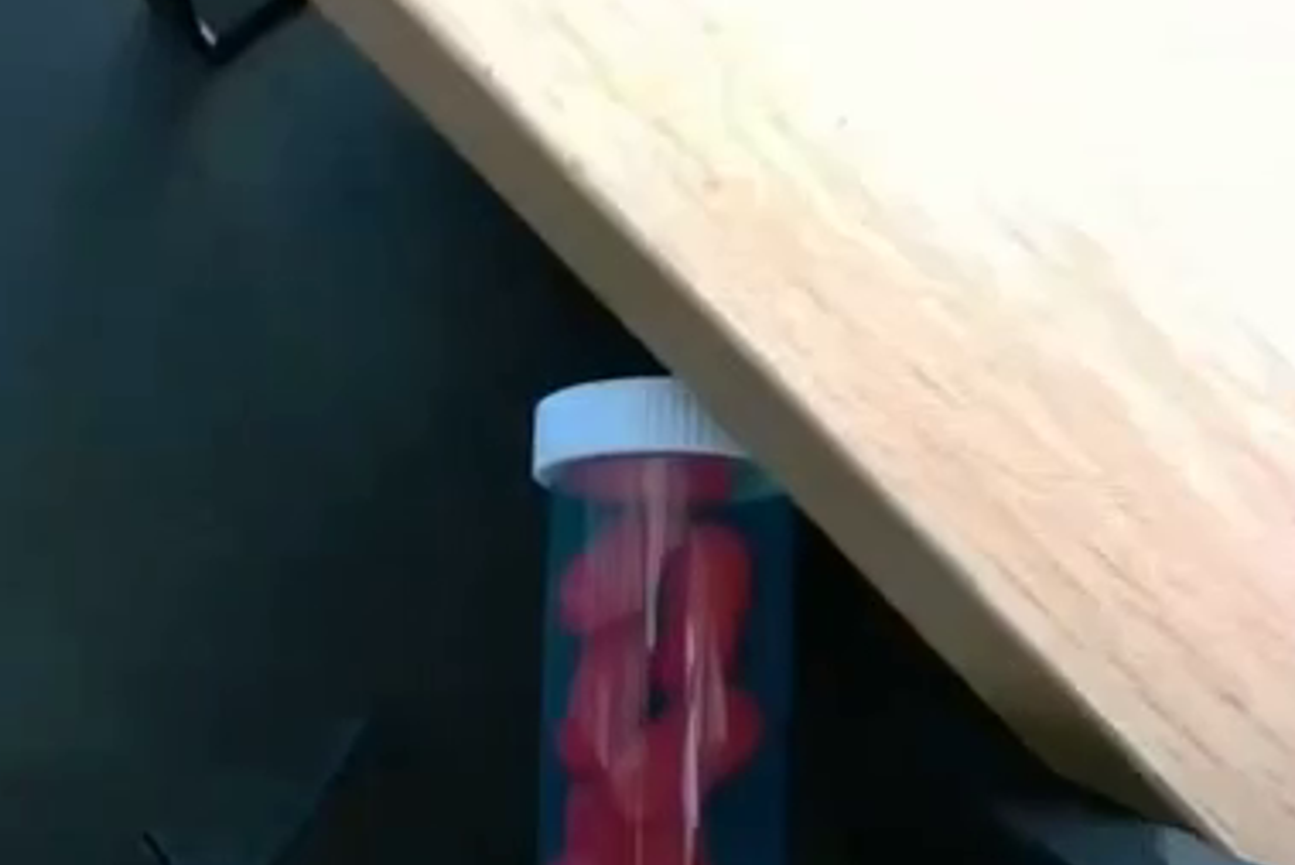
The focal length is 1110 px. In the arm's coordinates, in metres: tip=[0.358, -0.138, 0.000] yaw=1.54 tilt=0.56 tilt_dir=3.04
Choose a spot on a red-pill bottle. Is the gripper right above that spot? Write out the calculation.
Red-pill bottle: pixel (650, 747)
Where the gripper would land: (639, 742)
Gap right in the image ~ -0.001 m
Gap up in the image ~ 0.000 m
Image right, in the arm's axes = (cos(yaw), sin(yaw)) = (cos(1.54), sin(1.54)) = (0.031, 1.000)
Image up, in the arm's axes = (-sin(yaw), cos(yaw)) = (-1.000, 0.031)
Move = gap right * image right + gap up * image up = -0.001 * (0.031, 1.000) + 0.000 * (-1.000, 0.031) = (0.000, -0.001) m
Goal = tip + move = (0.358, -0.138) + (0.000, -0.001) = (0.358, -0.139) m
Distance to move = sqrt(0.000**2 + (-0.001)**2) = 0.001 m
Lined up (within 0.02 m)? 0.001 < 0.02, so yes
